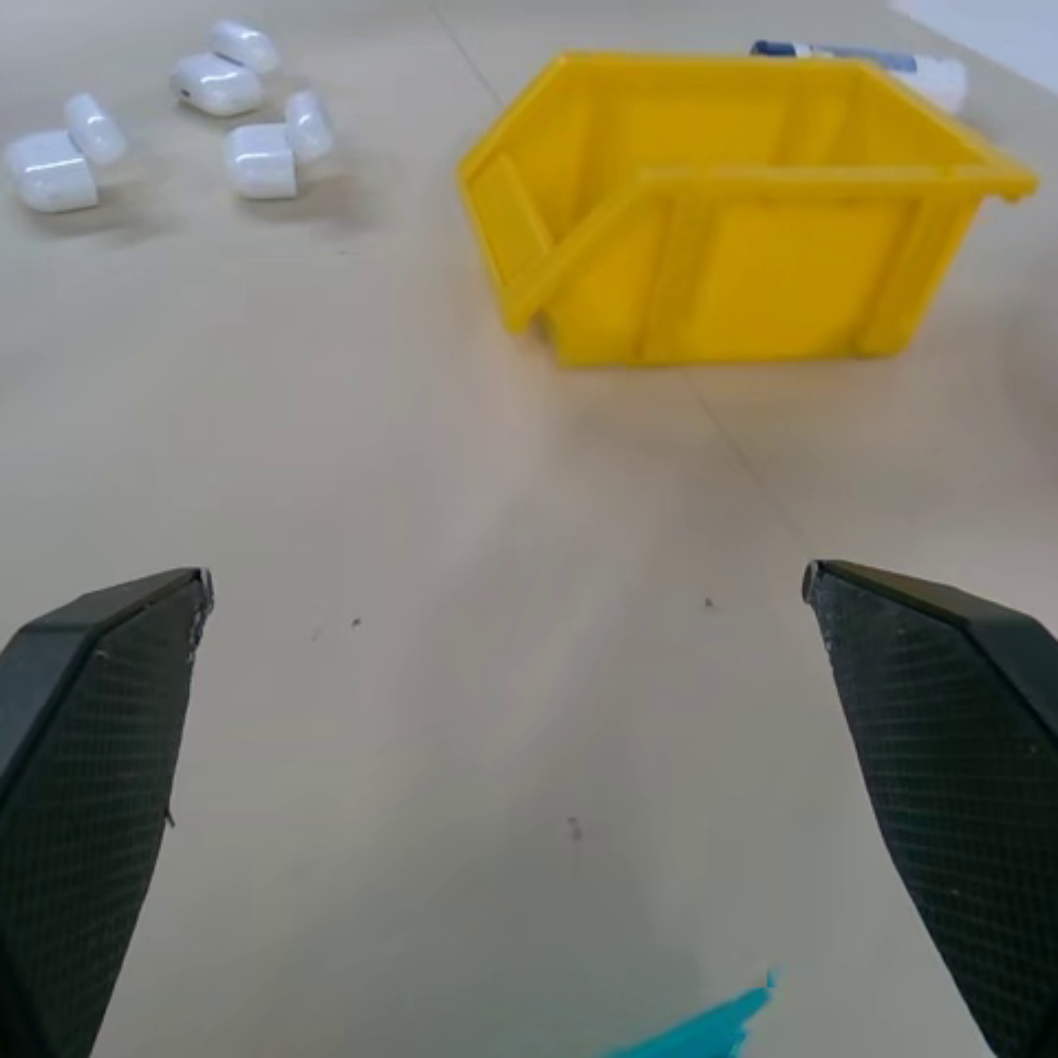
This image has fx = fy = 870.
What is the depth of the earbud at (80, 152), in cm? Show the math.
Physical size ≈ 5.2 cm
Edges: (20, 199), (115, 127)
Size in the image = √((115 - 20)² + (199 - 127)²) = 119 px
Distance = focal length × physical size / size in the image = 870 × 5.2 / 119 = 38.0 cm
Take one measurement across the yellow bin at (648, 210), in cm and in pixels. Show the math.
Physical size ≈ 17.8 cm
Edges: (468, 210), (975, 210)
Size in the image = 975 - 468 = 507 px
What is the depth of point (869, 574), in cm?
9.3
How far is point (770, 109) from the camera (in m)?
0.352
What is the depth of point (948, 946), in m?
0.074
